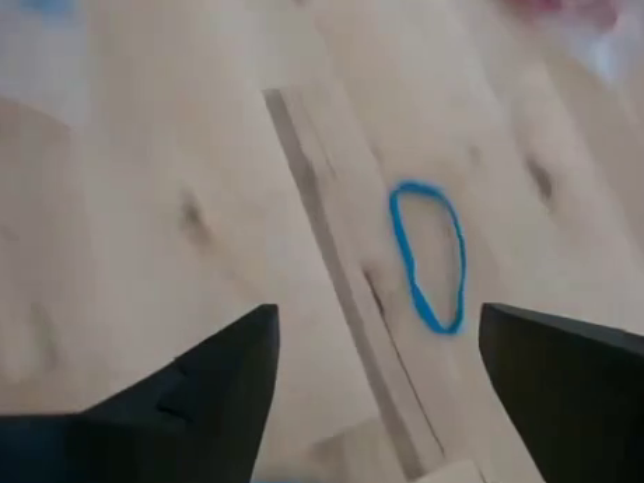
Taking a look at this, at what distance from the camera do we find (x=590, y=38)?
0.32 meters

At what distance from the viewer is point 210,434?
0.207ft

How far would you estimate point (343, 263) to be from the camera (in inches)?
8.87

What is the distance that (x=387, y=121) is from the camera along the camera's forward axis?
25.7 cm

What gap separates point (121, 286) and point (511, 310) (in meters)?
0.17

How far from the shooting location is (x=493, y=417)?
217 millimetres

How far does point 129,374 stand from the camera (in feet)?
0.62

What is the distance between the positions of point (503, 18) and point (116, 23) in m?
0.24

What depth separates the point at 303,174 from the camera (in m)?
0.24

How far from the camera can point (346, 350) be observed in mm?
212

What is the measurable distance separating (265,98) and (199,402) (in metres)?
0.21

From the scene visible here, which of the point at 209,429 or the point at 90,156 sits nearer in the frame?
the point at 209,429

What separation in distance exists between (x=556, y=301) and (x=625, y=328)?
4.5 centimetres

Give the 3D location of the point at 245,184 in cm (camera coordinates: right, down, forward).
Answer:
(-3.8, -2.9, 22.8)

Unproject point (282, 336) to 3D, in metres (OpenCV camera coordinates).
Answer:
(-0.018, 0.044, 0.208)

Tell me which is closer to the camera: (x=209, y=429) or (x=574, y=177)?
(x=209, y=429)

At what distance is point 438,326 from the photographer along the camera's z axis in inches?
8.89

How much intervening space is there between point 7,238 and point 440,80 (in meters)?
0.24

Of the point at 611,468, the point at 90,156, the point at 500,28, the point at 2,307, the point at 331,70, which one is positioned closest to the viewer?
the point at 611,468

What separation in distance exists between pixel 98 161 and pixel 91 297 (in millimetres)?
65

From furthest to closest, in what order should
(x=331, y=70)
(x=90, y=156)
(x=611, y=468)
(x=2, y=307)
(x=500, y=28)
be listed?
(x=500, y=28)
(x=331, y=70)
(x=90, y=156)
(x=2, y=307)
(x=611, y=468)

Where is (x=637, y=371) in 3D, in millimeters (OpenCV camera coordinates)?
(45, 19, 63)

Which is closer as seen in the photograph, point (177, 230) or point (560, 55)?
point (177, 230)
